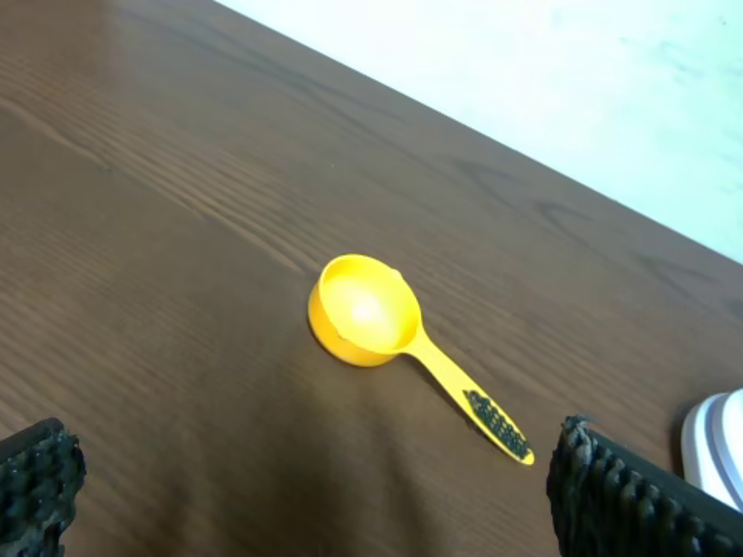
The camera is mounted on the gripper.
The picture puts the yellow scoop at a depth of 30.1 cm.
The estimated depth of the white scale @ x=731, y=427 from the camera is 29.3 cm.
